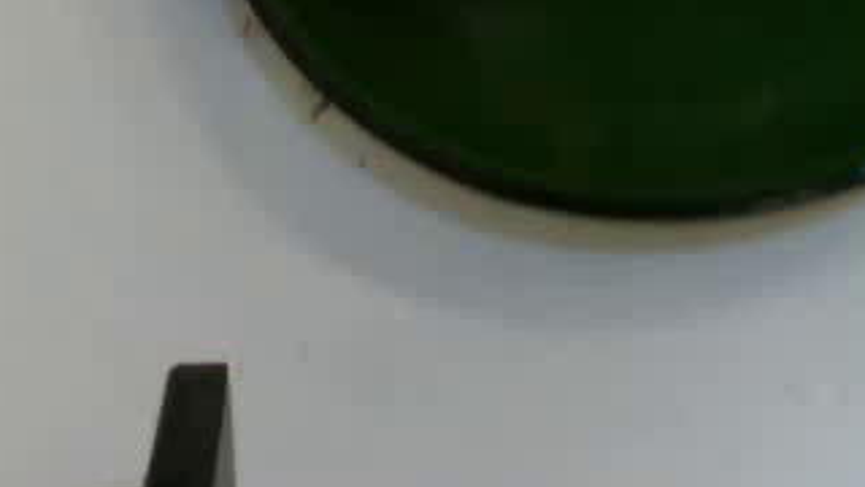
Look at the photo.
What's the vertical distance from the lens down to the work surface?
about 38.4 centimetres
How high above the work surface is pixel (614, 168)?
about 1.6 centimetres
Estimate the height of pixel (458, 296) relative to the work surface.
about 0.0 centimetres
